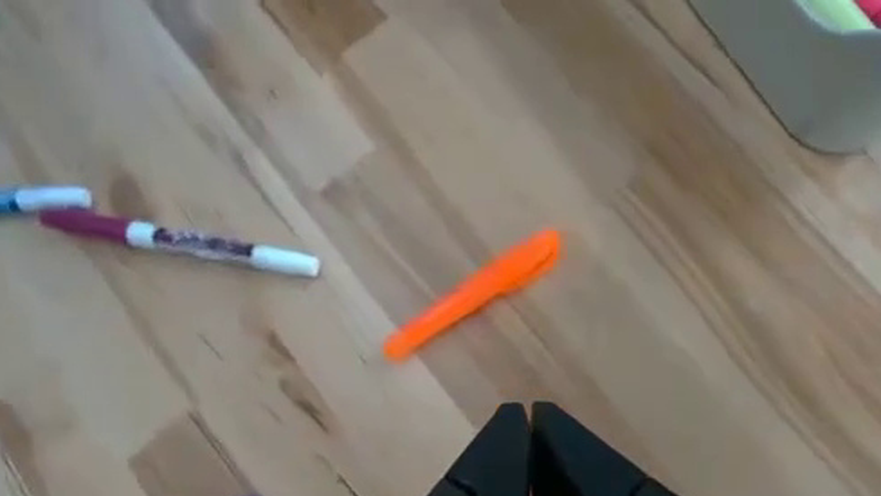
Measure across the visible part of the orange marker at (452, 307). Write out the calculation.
True size ≈ 8.9 cm
Endpoints: (384, 351), (561, 240)
Size in pixels = √((561 - 384)² + (351 - 240)²) = 209 px
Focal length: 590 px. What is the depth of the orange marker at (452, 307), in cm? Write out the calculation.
Distance from the camera = focal length · true size / size in pixels = 590 · 8.9 / 209 = 25.1 cm
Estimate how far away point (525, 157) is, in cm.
26.0
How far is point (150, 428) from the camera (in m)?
0.26
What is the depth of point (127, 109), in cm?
28.5
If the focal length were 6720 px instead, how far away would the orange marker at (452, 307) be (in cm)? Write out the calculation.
Distance from the camera = focal length · true size / size in pixels = 6720 · 8.9 / 209 = 286.2 cm
